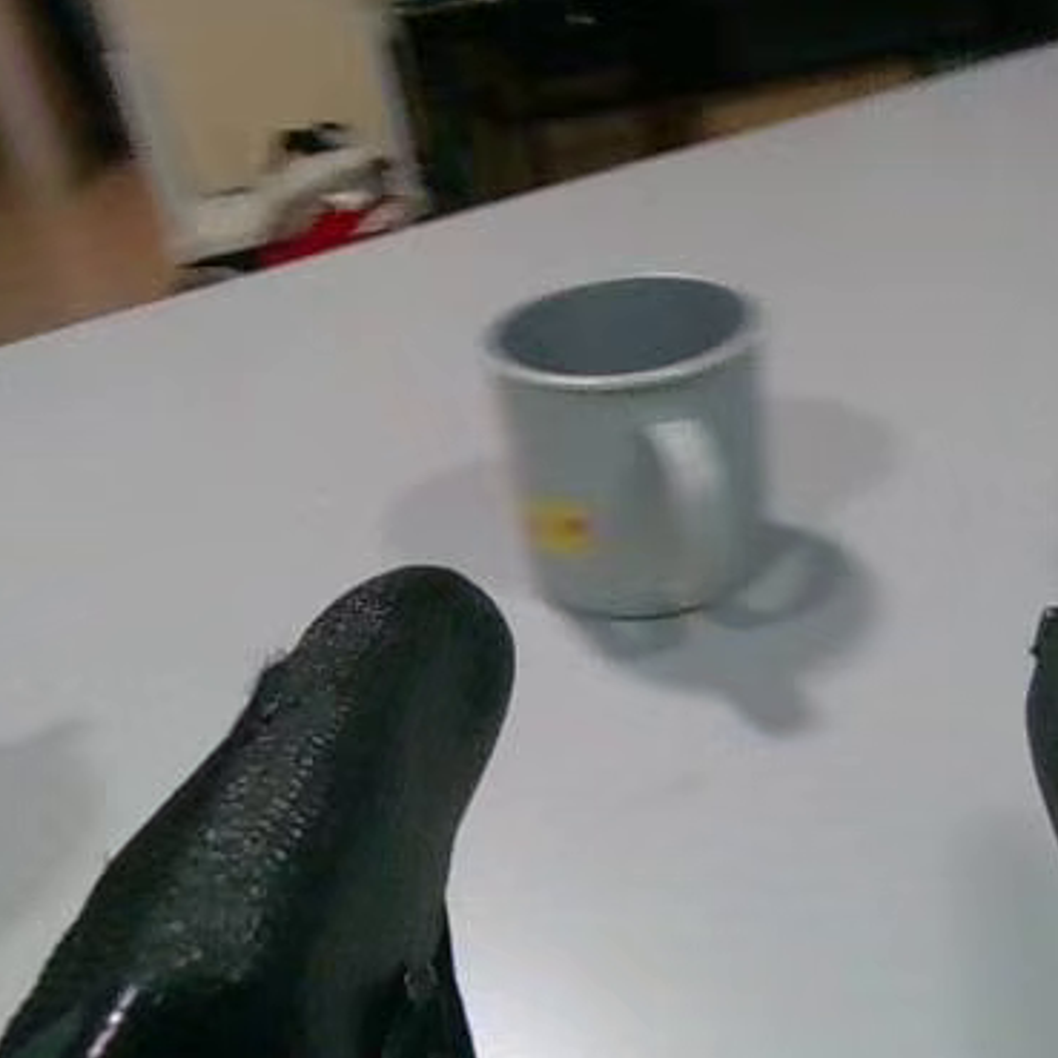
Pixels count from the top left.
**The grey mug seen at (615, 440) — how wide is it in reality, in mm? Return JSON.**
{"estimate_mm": 72}

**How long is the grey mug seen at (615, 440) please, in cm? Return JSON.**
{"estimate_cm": 10.8}

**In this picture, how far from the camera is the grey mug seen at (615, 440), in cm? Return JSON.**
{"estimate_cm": 30.4}

